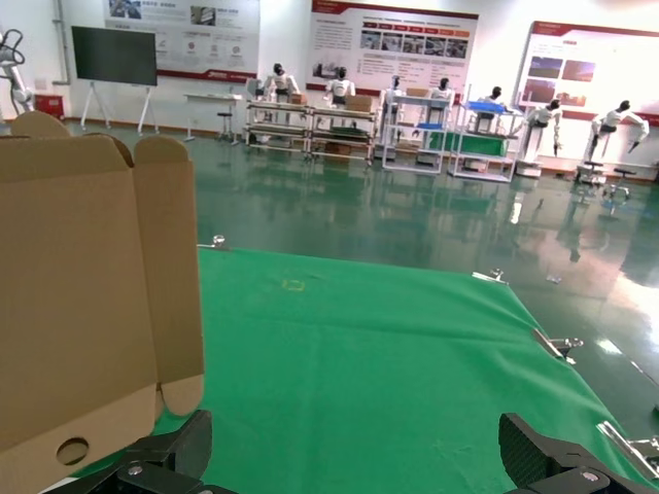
In the real scene, the spot at (126, 349) and the spot at (111, 432) are separated by 80 mm, point to point.
The range from the camera to the spot at (126, 247) is 319 mm.
The spot at (634, 285) has a depth from the camera of 3092 mm.
From the spot at (634, 285) to the spot at (65, 307) it is 3786 mm.
The distance from the camera to the spot at (480, 39) is 5553 mm.
